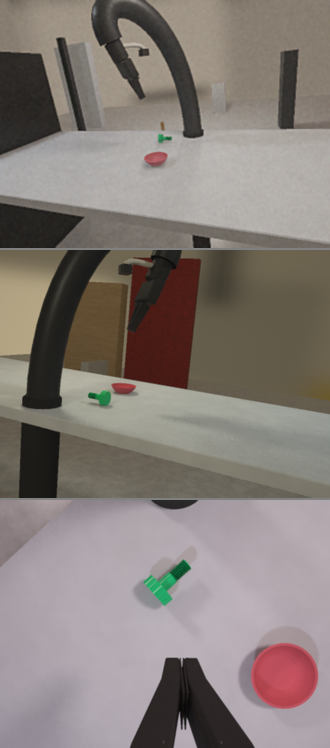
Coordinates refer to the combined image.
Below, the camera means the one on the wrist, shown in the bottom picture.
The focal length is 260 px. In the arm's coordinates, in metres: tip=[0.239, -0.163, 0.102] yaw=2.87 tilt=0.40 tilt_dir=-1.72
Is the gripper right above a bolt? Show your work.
Bolt: pixel (167, 582)
Where the gripper would land: (177, 642)
Offset right in the image ≈ -0.014 m
Offset up in the image ≈ 0.072 m
Image right, in the arm's axes = (cos(yaw), sin(yaw)) = (cos(2.87), sin(2.87)) = (-0.963, 0.268)
Image up, in the arm's axes = (-sin(yaw), cos(yaw)) = (-0.268, -0.963)
Move = offset right × image right + offset up × image up = -0.014 × (-0.963, 0.268) + 0.072 × (-0.268, -0.963) = (-0.006, -0.073) m
Goal = tip + move = (0.239, -0.163) + (-0.006, -0.073) = (0.233, -0.236) m
Distance to move = √((-0.006)² + (-0.073)²) = 0.073 m
Lined up (within 0.02 m)? 0.073 ≥ 0.02, so no
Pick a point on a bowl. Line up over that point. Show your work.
Bowl: pixel (285, 675)
Where the gripper would land: (177, 642)
Offset right in the image ≈ 0.132 m
Offset up in the image ≈ -0.038 m
Image right, in the arm's axes = (cos(yaw), sin(yaw)) = (cos(2.87), sin(2.87)) = (-0.963, 0.268)
Image up, in the arm's axes = (-sin(yaw), cos(yaw)) = (-0.268, -0.963)
Move = offset right × image right + offset up × image up = 0.132 × (-0.963, 0.268) + (-0.038) × (-0.268, -0.963) = (-0.117, 0.072) m
Goal = tip + move = (0.239, -0.163) + (-0.117, 0.072) = (0.122, -0.091) m
Distance to move = √((-0.117)² + 0.072²) = 0.137 m
Already lined up (within 0.02 m)? 0.137 ≥ 0.02, so no
